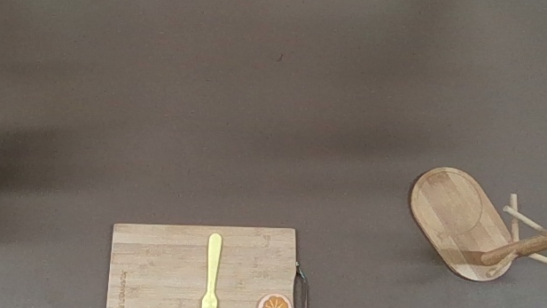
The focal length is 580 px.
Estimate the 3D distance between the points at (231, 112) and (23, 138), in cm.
41.1
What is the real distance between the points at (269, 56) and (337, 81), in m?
0.15
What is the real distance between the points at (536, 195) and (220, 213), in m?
0.59
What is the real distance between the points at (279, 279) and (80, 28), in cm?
64.9
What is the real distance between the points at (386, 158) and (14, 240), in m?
0.71
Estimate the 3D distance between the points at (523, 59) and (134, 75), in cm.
79.0
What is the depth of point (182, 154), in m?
1.13
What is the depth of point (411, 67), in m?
1.18
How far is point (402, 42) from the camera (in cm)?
120.2
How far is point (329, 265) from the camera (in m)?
1.04
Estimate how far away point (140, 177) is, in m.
1.11
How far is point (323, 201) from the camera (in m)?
1.09
